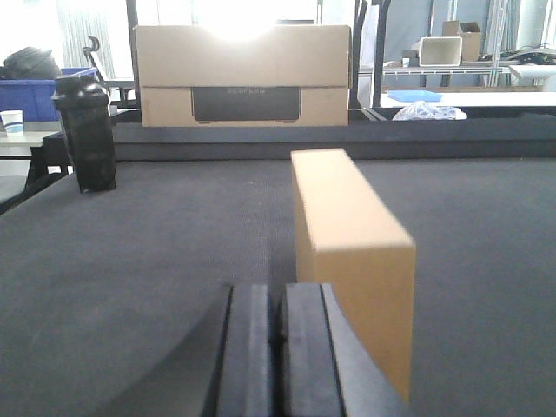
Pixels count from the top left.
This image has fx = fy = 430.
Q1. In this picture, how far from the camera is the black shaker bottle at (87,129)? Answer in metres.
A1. Around 0.728 metres.

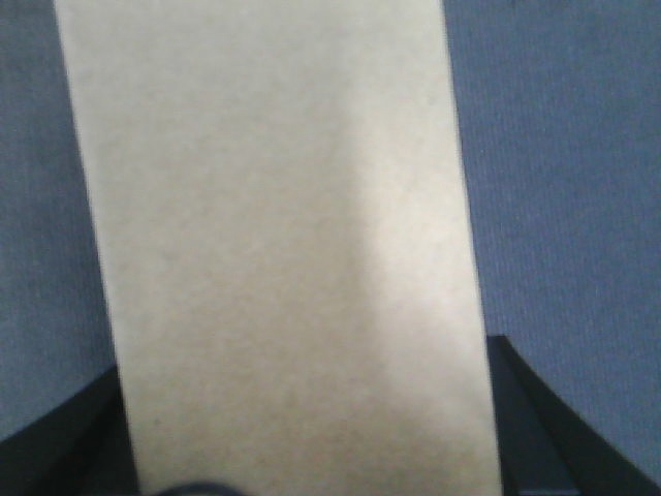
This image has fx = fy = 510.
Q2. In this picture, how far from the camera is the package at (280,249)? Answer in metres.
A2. Around 0.080 metres.

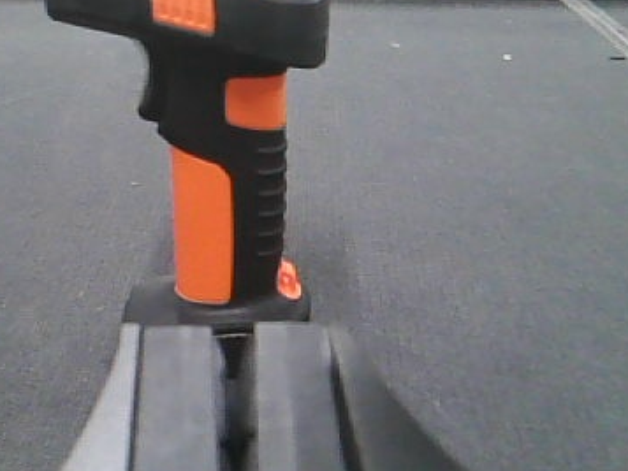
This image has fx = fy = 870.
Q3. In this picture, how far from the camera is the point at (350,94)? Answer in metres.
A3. Around 0.656 metres.

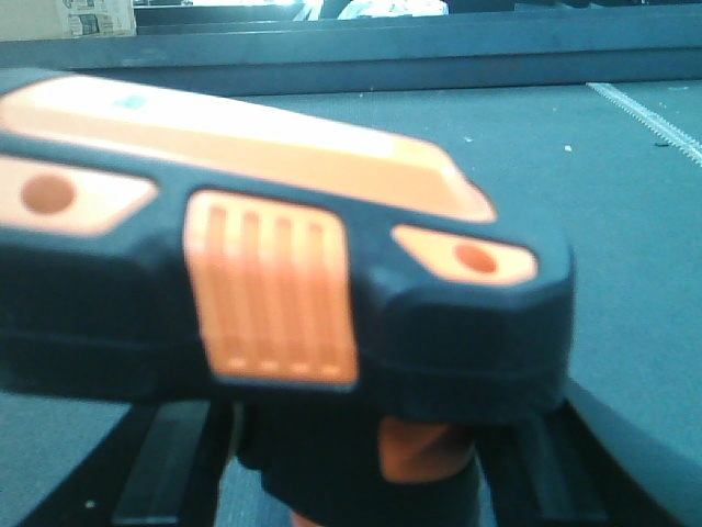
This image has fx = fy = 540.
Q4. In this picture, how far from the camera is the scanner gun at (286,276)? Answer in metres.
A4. Around 0.060 metres.

